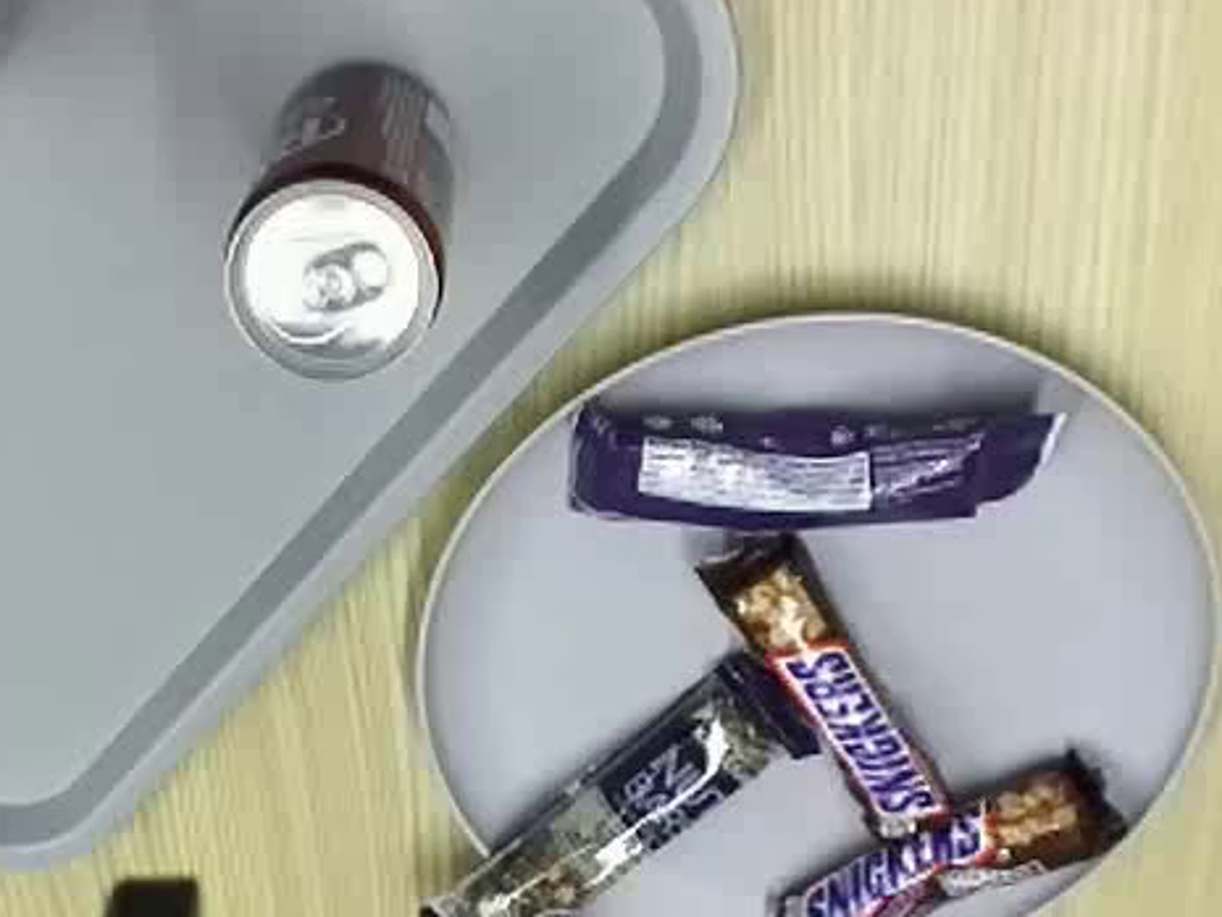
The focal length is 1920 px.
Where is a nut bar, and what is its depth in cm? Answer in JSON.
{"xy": [724, 731], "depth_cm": 65.4}
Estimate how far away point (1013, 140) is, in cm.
56.0
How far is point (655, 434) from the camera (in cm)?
59.3
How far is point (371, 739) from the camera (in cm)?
69.5
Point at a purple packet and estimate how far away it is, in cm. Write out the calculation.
Location: (758, 469)
Edge pixels: (570, 462), (1033, 473)
Apparent span = √((1033 - 570)² + (473 - 462)²) = 463 px
Real span ≈ 14.3 cm
Depth = focal length × real span / apparent span = 1920 × 14.3 / 463 = 59.3 cm
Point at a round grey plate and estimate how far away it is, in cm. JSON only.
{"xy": [1028, 608], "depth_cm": 64.0}
